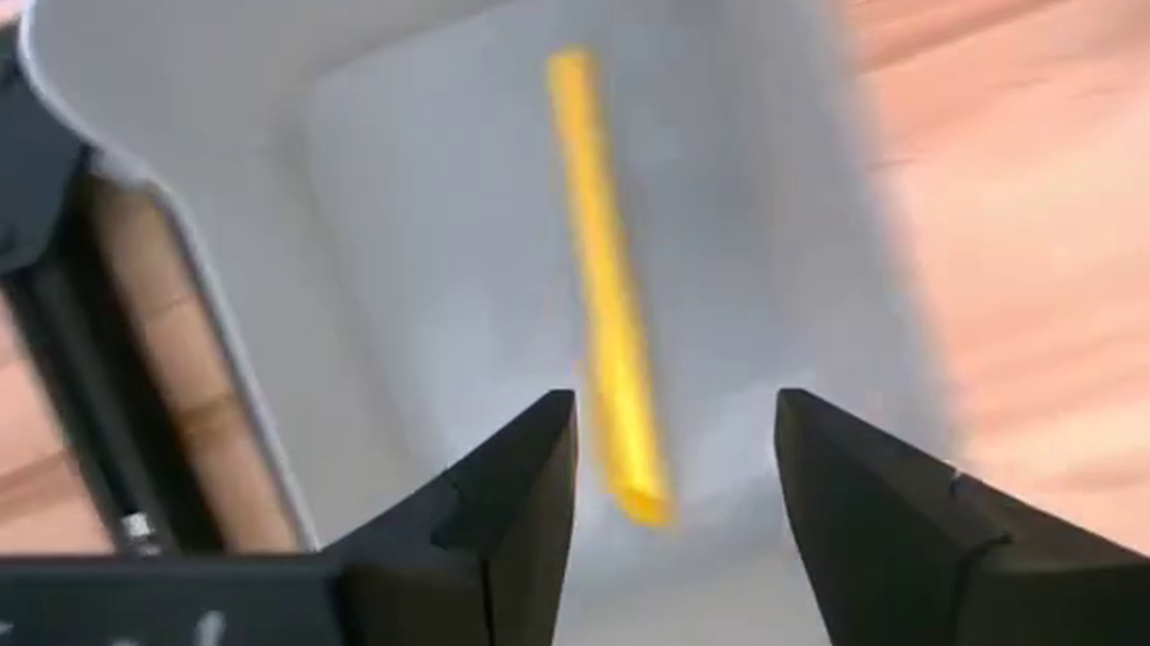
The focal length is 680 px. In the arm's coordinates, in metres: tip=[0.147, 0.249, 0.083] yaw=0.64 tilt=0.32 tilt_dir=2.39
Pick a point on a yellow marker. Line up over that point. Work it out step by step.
Yellow marker: at (605, 352)
Going straight down, the gripper lands at: (674, 364)
Gap right in the picture ≈ -0.021 m
Gap up in the picture ≈ 0.004 m
Picture right, in the arm's axes = (cos(yaw), sin(yaw)) = (cos(0.64), sin(0.64)) = (0.802, 0.597)
Picture up, in the arm's axes = (-sin(yaw), cos(yaw)) = (-0.597, 0.802)
Move = gap right × picture right + gap up × picture up = -0.021 × (0.802, 0.597) + 0.004 × (-0.597, 0.802) = (-0.019, -0.009) m
New position = tip + move = (0.147, 0.249) + (-0.019, -0.009) = (0.128, 0.240) m
Length of the move = √((-0.019)² + (-0.009)²) = 0.021 m
Already lined up (within 0.02 m)? 0.021 ≥ 0.02, so no
